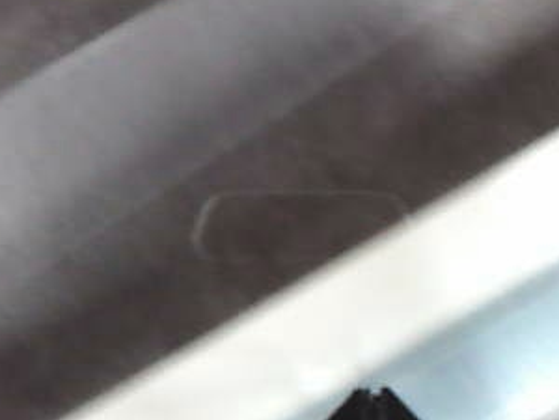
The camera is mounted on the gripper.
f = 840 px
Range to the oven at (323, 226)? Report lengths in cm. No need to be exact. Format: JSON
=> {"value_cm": 19}
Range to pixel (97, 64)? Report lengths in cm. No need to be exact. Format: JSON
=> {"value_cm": 19}
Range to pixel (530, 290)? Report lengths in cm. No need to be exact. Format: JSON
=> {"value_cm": 14}
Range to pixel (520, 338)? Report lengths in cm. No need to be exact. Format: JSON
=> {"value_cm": 14}
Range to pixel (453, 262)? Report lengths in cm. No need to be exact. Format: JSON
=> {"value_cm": 14}
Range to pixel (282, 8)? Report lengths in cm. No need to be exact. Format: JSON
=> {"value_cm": 19}
